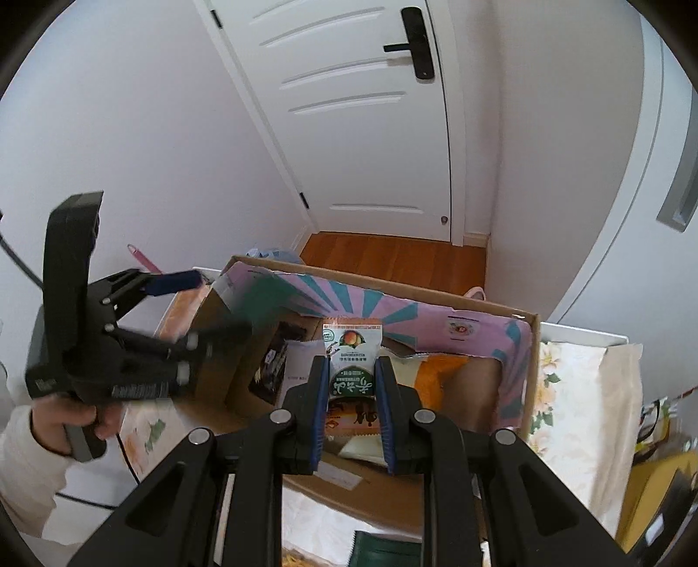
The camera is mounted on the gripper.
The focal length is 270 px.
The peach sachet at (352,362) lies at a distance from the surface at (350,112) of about 40.5 inches.
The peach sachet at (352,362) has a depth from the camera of 4.7 inches.
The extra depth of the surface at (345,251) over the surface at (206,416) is 47.6 inches.
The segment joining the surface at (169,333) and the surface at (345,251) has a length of 44.3 inches.
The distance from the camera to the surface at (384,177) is 42.2 inches.
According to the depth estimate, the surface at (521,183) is 17.8 inches from the camera.
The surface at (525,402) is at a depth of 5.4 inches.
